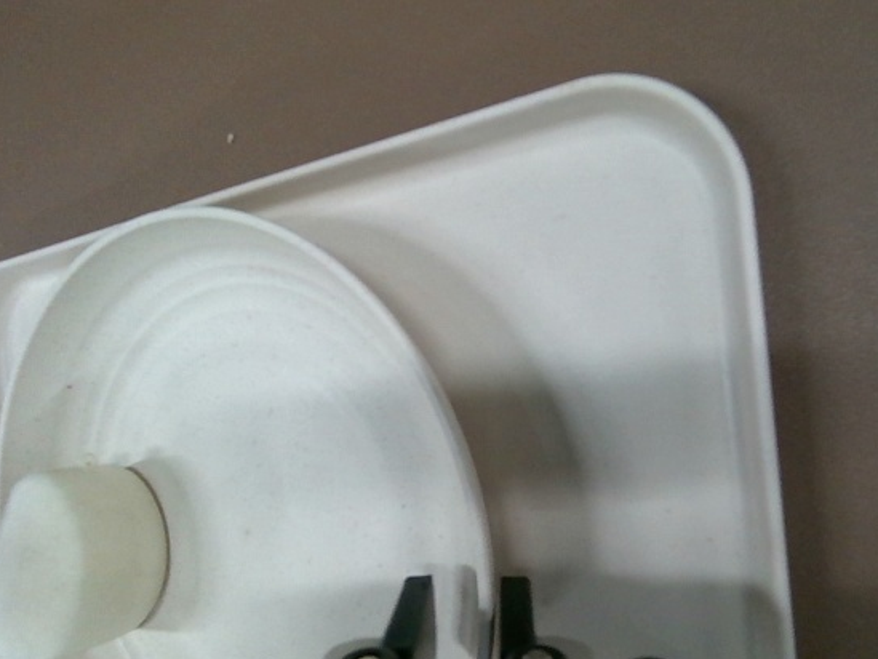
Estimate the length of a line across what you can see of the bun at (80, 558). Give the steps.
Physical size ~ 5.9 cm
Edges: (80, 467), (80, 655)
Apparent size = 655 - 467 = 188 px
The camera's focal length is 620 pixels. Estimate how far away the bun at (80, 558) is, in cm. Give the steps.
Distance = focal length * physical size / apparent size = 620 * 5.9 / 188 = 19.5 cm
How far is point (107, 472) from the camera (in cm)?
21.0
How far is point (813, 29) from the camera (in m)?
0.131
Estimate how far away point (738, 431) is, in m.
0.136
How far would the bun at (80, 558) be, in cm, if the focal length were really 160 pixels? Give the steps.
Distance = focal length * physical size / apparent size = 160 * 5.9 / 188 = 5.0 cm
